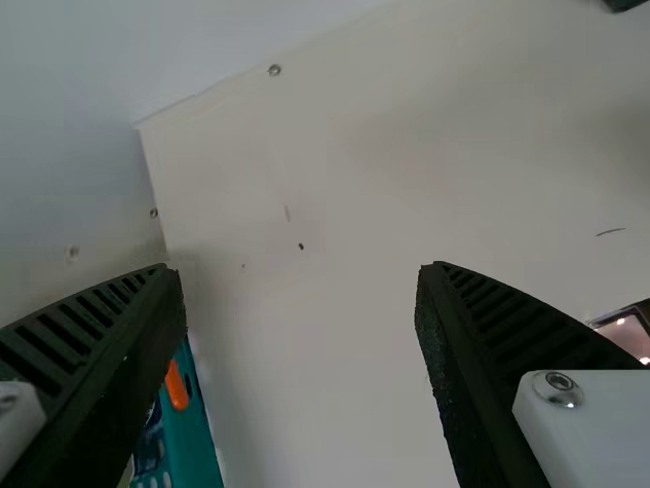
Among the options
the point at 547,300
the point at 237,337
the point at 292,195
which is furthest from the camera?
the point at 292,195

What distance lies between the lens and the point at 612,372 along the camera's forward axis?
0.069 m

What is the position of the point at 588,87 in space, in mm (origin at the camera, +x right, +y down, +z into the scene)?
(240, -142, 357)

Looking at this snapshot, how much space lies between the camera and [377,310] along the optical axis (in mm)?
341

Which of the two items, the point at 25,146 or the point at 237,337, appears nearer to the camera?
the point at 237,337

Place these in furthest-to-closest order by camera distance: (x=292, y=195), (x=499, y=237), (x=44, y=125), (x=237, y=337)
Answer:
(x=44, y=125) > (x=292, y=195) > (x=237, y=337) > (x=499, y=237)

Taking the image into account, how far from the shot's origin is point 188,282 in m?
0.387

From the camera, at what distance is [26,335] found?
0.084 meters

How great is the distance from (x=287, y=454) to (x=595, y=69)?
0.434 metres

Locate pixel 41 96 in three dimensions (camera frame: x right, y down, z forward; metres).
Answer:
(-0.279, -0.145, 0.388)

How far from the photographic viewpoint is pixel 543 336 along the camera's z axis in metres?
0.085

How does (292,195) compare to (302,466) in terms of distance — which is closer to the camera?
(302,466)

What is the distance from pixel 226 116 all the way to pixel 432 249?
26.2cm

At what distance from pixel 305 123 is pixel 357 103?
5.7 centimetres

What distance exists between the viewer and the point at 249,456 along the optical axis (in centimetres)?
32.9

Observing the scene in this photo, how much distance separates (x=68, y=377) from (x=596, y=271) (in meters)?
0.354

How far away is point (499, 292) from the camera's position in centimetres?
10.0

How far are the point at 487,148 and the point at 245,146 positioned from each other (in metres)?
0.238

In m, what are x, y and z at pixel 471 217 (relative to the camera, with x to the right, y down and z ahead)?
(0.127, -0.023, 0.346)

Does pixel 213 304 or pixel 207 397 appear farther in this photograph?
pixel 213 304

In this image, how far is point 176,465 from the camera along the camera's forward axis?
0.884 feet

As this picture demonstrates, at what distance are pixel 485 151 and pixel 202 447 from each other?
34.5 cm

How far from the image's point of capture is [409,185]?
1.205ft
